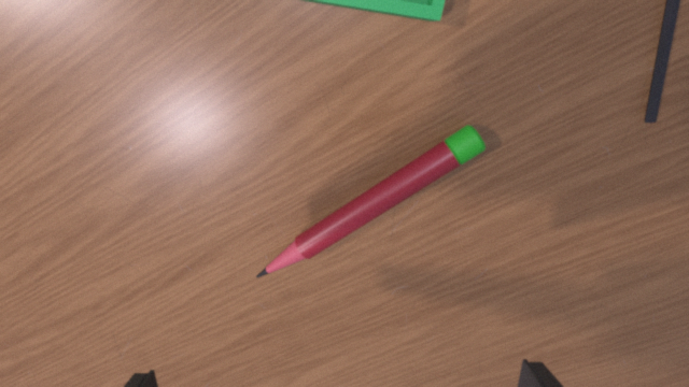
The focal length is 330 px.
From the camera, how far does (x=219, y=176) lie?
15.1 cm

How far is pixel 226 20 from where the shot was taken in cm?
12.4

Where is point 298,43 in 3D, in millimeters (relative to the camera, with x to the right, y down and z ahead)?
(-17, -57, 127)

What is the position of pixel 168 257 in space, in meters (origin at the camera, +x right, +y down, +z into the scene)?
(-0.090, 0.033, 0.171)

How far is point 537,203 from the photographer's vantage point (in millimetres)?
155

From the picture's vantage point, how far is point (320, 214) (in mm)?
159

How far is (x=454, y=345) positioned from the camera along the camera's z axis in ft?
0.644

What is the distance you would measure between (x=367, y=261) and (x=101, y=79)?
0.140 meters

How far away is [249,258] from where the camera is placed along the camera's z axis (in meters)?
0.170

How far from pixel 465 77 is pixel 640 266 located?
13.7 centimetres

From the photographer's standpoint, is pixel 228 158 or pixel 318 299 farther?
pixel 318 299

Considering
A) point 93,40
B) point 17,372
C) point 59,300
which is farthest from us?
point 17,372

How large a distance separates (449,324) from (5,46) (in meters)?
0.238

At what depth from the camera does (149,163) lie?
5.85 inches

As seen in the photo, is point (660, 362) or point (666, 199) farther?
point (660, 362)

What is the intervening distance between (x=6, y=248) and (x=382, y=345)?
8.06 inches

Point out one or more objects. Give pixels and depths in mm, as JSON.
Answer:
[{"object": "marker", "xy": [382, 197], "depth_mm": 141}, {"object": "hex key", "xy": [661, 59], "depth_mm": 125}]

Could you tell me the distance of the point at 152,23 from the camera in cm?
12.4
